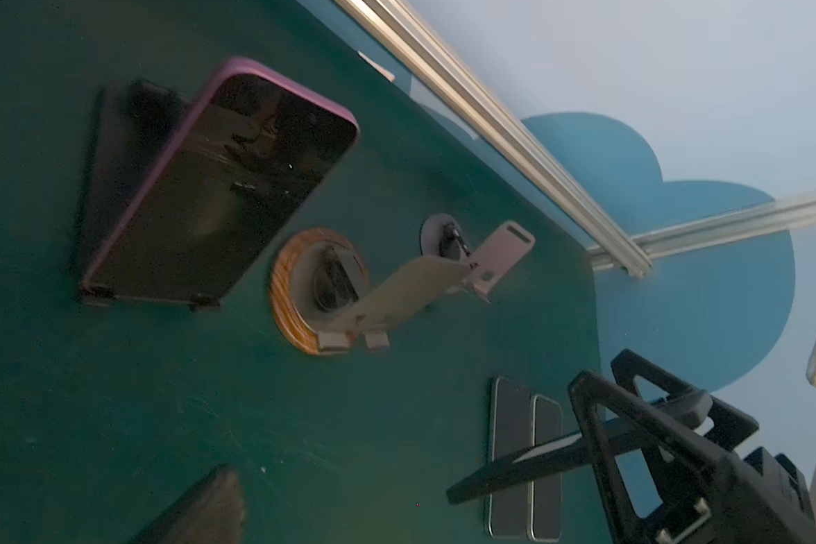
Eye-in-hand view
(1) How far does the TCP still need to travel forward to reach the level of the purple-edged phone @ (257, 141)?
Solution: About 14.1 centimeters.
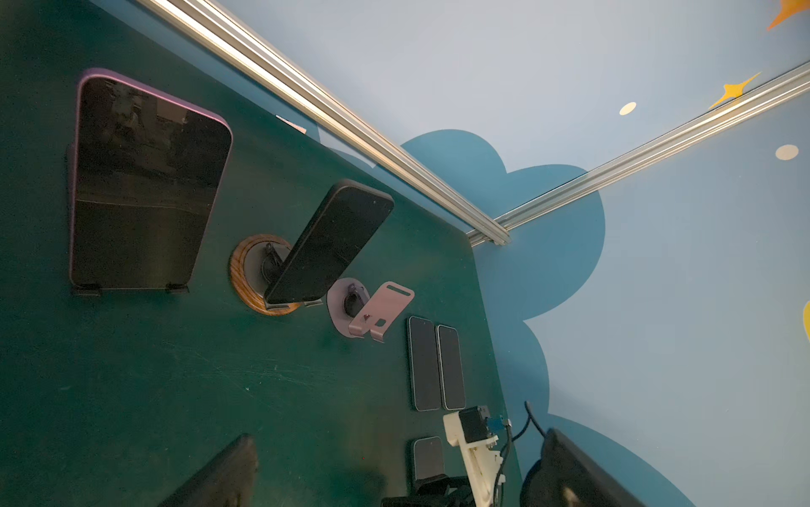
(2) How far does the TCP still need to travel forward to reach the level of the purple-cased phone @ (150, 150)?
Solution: About 12.4 centimeters.
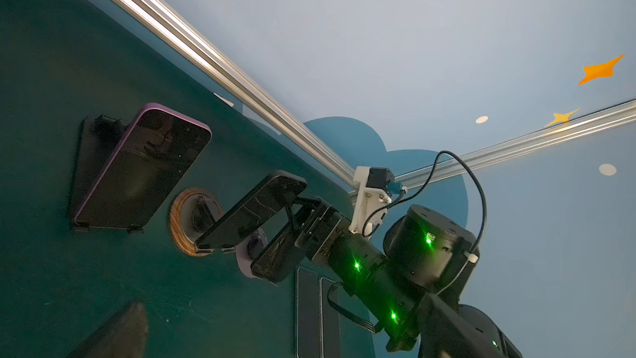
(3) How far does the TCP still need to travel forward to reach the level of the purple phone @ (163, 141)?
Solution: About 16.5 centimeters.
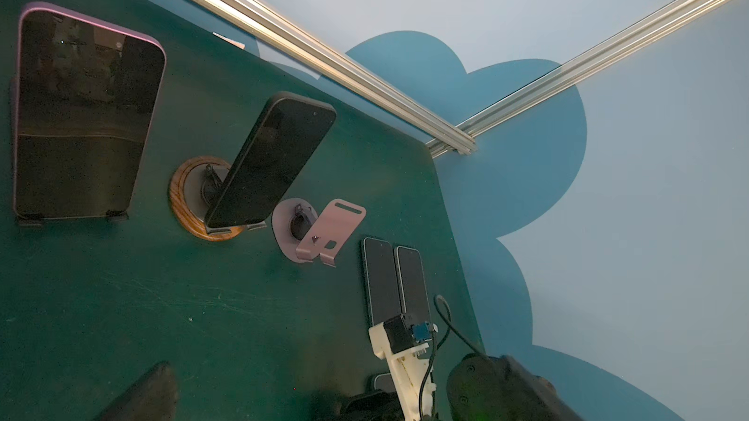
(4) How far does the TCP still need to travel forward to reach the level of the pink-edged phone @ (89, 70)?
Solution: About 13.9 centimeters.
